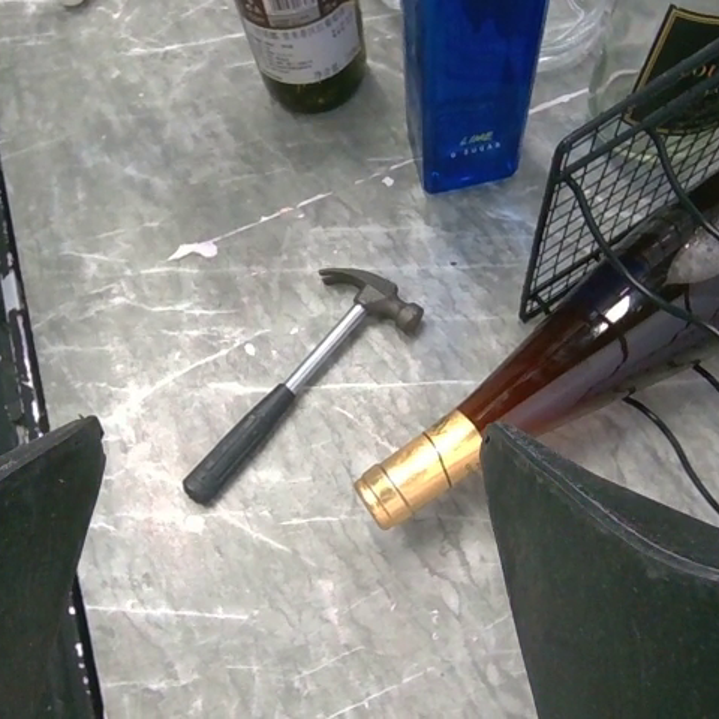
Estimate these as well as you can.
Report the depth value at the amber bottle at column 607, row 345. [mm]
I'd say 299 mm.
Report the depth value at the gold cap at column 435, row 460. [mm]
I'd say 301 mm.
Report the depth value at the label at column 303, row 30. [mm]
I'd say 381 mm.
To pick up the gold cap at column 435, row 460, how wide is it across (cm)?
Something like 2.7 cm.
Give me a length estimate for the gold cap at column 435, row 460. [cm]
That's around 6.1 cm.
